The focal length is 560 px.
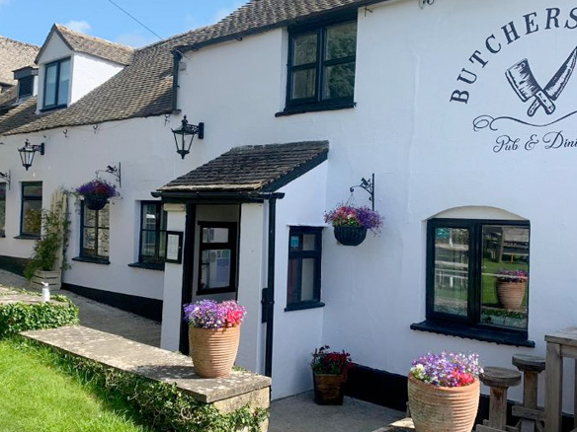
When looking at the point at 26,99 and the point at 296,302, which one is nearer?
the point at 296,302

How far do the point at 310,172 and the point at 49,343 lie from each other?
4407mm

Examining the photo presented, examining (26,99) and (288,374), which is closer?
(288,374)

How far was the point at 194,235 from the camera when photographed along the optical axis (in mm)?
9277

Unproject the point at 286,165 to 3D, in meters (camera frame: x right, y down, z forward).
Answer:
(-0.04, -0.77, 8.56)

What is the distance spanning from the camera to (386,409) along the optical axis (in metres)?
8.09

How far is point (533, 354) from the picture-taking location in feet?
23.0

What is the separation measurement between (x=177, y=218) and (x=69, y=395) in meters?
4.51

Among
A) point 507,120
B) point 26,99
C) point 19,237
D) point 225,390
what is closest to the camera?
point 225,390

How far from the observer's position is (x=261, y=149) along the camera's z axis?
32.2ft

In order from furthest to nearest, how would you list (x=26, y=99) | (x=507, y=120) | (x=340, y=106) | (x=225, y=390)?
(x=26, y=99) > (x=340, y=106) > (x=507, y=120) > (x=225, y=390)

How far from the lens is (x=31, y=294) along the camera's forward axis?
28.0ft

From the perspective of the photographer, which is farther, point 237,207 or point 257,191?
point 237,207

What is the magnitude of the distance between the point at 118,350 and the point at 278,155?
4354 millimetres

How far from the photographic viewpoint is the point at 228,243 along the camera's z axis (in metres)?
10.3

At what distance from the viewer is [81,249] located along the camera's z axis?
45.5 feet

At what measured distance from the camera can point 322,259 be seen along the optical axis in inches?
354

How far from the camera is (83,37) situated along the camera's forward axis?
51.8ft

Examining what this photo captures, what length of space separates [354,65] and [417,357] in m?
4.56

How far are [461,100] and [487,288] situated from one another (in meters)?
2.57

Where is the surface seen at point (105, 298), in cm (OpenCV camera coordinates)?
(-430, 193, 1307)

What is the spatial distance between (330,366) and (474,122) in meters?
3.93

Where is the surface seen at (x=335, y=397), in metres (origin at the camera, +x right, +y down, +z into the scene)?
(0.66, 2.59, 8.09)
